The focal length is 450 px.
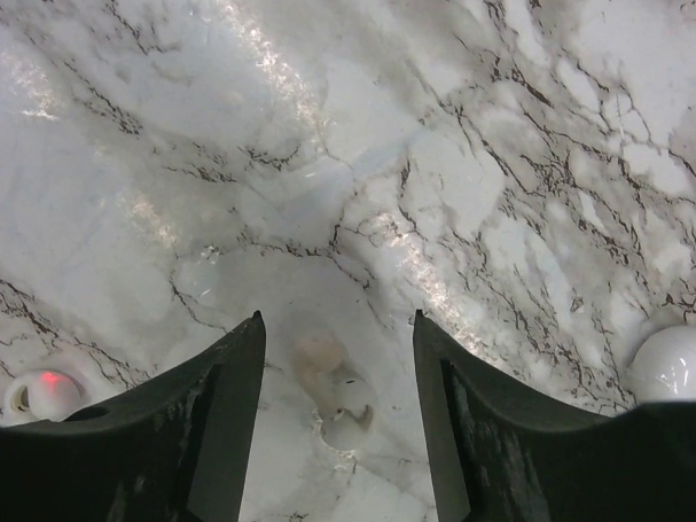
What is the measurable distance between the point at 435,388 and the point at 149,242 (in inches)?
4.48

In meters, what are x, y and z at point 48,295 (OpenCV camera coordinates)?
(-0.109, 0.013, 0.164)

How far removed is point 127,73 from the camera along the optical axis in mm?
154

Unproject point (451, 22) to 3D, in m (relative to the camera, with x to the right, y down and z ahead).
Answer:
(0.037, -0.086, 0.162)

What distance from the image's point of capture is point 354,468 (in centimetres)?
18.9

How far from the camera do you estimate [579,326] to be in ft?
0.617

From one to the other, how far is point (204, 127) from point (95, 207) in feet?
0.157

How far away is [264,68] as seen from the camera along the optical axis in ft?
0.519

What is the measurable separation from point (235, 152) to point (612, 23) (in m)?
0.149

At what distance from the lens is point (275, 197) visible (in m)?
0.166

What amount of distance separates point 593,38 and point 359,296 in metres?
0.132

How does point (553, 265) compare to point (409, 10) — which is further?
point (553, 265)

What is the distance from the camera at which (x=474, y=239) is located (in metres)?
0.177

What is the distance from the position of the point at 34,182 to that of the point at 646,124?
23.0cm

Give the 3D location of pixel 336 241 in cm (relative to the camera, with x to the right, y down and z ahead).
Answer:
(-0.4, -0.7, 17.1)

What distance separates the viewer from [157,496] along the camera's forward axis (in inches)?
2.83

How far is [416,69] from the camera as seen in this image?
164 millimetres

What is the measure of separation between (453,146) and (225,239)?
3.62 inches

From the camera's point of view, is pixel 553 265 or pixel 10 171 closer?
pixel 10 171

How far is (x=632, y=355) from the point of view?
0.193 m
